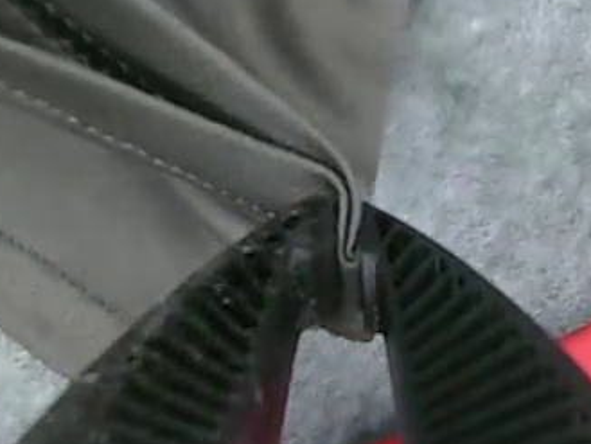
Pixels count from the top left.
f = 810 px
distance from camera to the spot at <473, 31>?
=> approximately 0.197 m
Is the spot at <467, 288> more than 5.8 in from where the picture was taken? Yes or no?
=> no
